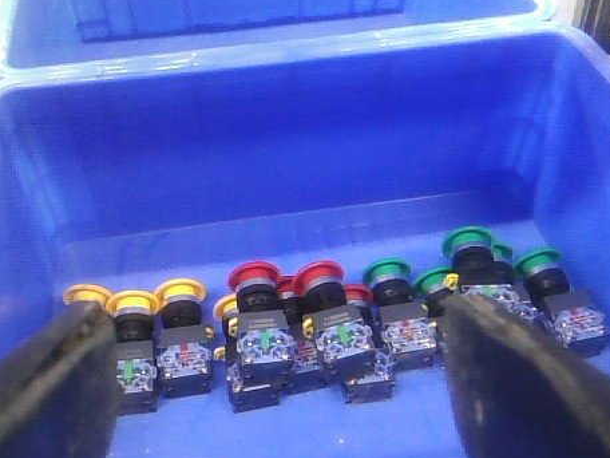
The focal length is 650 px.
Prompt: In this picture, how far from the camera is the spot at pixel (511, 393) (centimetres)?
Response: 9 cm

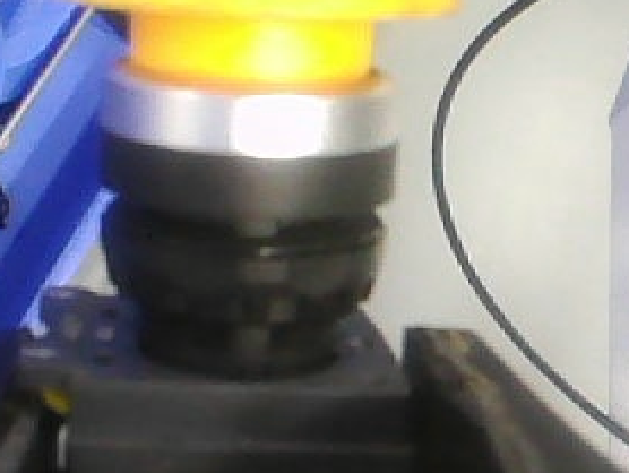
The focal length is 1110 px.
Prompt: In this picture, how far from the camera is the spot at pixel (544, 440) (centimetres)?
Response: 9 cm

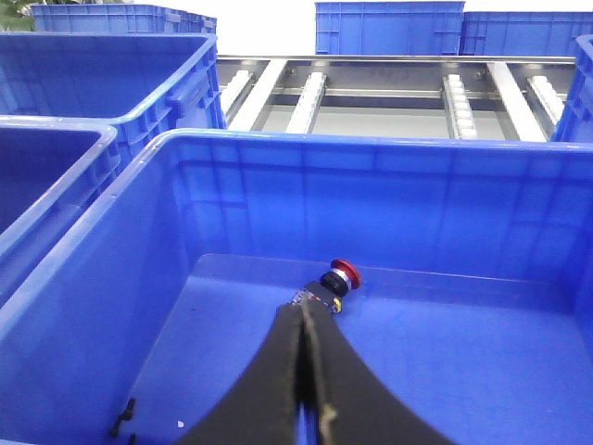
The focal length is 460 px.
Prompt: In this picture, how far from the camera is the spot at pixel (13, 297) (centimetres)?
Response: 28 cm

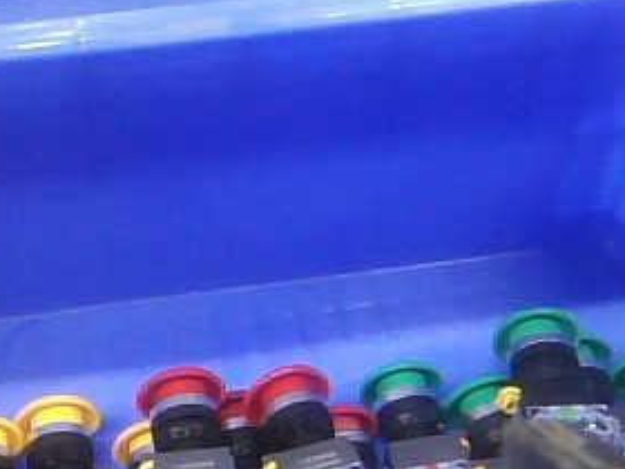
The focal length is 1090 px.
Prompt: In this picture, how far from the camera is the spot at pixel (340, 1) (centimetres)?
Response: 48 cm

